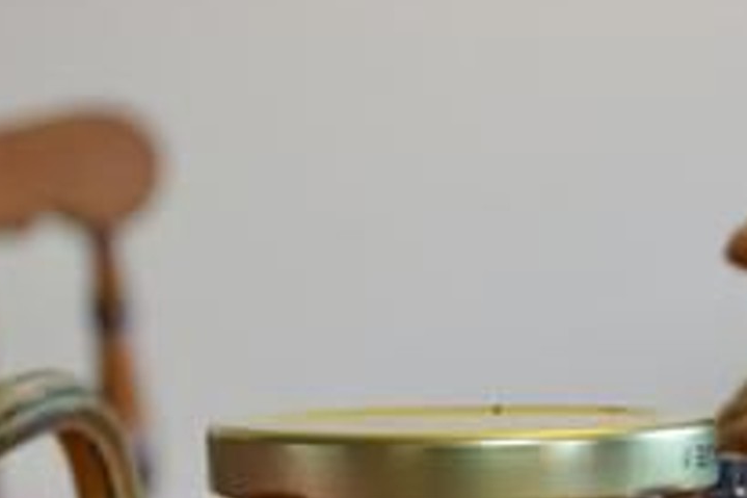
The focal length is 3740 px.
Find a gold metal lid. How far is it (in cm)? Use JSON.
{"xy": [462, 454], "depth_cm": 52.4}
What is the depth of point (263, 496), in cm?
53.7
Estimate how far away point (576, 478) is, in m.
0.530
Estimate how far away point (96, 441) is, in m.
0.653
